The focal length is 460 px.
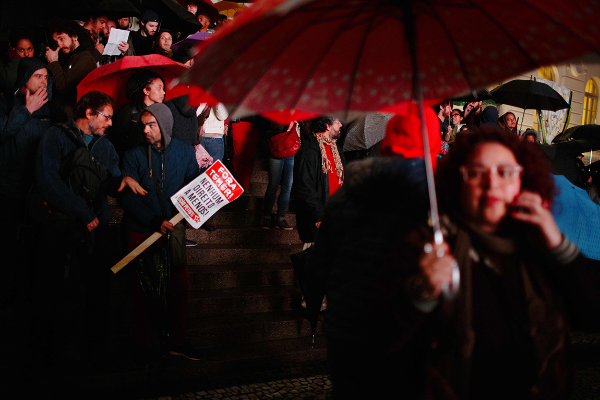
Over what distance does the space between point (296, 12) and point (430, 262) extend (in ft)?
3.15

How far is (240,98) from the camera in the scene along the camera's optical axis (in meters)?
1.69

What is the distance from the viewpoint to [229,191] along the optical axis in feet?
13.6

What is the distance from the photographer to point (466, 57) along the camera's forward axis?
67.3 inches

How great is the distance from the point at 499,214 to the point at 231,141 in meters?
6.42

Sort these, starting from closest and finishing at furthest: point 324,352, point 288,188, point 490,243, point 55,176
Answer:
1. point 490,243
2. point 55,176
3. point 324,352
4. point 288,188

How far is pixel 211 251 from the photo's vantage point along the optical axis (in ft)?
19.0

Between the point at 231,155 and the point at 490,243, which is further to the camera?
the point at 231,155

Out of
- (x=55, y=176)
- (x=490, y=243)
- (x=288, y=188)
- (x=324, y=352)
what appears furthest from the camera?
(x=288, y=188)

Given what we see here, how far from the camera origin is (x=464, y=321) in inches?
55.4

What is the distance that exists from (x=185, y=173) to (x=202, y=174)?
1.28 feet

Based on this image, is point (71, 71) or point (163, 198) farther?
point (71, 71)

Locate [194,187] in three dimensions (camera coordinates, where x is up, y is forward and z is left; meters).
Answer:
(0.11, 4.06, 0.94)

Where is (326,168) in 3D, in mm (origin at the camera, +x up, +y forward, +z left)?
(367, 5285, -303)

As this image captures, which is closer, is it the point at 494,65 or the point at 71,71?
the point at 494,65

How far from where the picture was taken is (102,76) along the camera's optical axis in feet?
18.0

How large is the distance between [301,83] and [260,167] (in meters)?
6.76

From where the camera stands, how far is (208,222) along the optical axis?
6.27 metres

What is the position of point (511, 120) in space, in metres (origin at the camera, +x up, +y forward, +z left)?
(1.49, 8.57, -3.94)

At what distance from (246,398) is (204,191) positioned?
1812 mm

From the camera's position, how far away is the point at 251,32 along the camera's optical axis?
1.51m

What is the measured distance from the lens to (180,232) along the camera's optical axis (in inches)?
165

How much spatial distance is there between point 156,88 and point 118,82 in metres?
0.79
